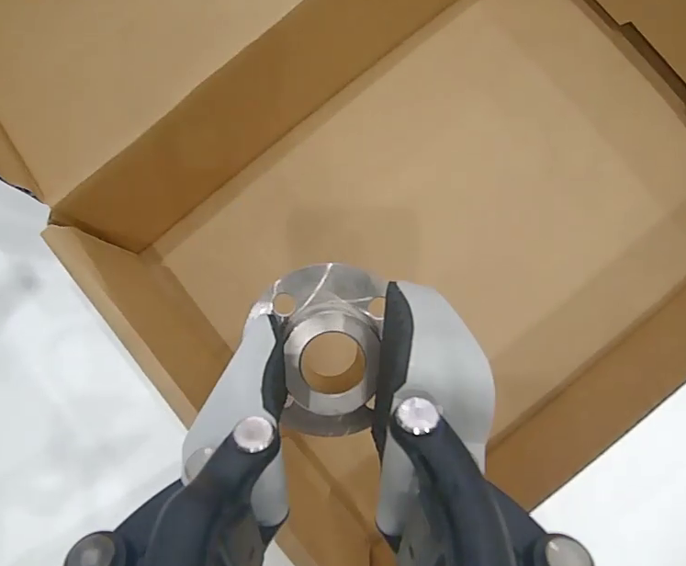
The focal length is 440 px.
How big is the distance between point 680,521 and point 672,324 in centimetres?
10.7

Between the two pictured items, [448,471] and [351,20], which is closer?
[448,471]

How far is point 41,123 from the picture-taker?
0.193 metres

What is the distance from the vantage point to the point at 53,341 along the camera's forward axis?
24.8 centimetres

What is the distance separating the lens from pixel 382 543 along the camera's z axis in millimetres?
220

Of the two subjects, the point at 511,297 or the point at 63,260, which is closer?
the point at 63,260

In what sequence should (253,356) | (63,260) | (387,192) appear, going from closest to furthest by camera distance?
(253,356) → (63,260) → (387,192)

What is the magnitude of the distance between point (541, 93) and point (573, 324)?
0.419ft

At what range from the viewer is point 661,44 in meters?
0.213

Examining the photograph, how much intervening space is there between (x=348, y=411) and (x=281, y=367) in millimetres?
26

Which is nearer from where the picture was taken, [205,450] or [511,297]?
[205,450]

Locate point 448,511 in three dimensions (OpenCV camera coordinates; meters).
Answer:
(0.017, 0.039, 0.071)

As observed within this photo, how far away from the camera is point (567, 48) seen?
0.240 metres

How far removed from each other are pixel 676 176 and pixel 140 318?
27.9 cm

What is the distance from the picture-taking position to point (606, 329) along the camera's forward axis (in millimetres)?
223

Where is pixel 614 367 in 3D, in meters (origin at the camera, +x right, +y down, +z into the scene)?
(0.131, 0.043, 0.208)

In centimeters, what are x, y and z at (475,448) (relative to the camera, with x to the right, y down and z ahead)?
(2.5, 3.3, 8.4)

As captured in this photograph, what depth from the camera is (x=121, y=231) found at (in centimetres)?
21.6

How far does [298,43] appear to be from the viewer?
0.643 feet

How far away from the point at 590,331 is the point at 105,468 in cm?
27.0

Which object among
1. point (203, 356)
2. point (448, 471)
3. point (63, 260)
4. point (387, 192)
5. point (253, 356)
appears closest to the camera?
point (448, 471)

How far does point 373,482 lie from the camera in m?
0.226
